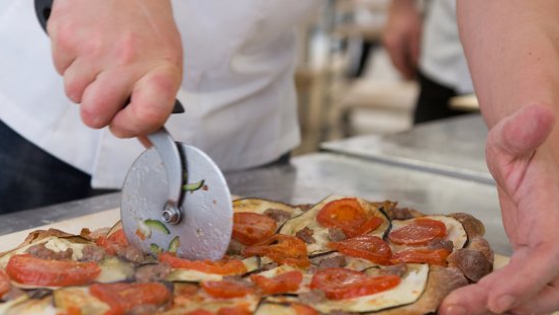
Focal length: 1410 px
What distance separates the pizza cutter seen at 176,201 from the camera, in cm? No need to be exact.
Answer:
About 98 centimetres.
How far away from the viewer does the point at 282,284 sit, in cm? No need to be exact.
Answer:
The depth is 94 centimetres.
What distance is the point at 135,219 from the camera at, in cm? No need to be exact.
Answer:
Roughly 101 centimetres.
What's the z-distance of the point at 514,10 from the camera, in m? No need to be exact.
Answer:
It's 1.06 metres away.
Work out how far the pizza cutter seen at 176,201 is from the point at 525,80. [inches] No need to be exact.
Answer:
Just about 11 inches.
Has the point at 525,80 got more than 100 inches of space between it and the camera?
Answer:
Nope
